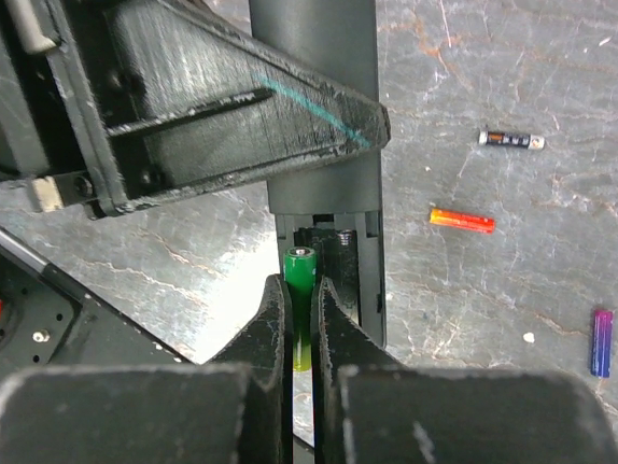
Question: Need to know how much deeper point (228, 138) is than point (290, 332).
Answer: approx. 0.031 m

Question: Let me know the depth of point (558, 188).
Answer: approx. 0.288 m

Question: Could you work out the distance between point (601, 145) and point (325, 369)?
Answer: approx. 0.301 m

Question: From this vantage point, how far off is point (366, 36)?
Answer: approx. 0.124 m

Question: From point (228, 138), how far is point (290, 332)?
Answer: approx. 0.064 m

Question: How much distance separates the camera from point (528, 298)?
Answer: approx. 0.287 m

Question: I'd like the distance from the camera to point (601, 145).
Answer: approx. 0.285 m

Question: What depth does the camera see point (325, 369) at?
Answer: approx. 0.073 m

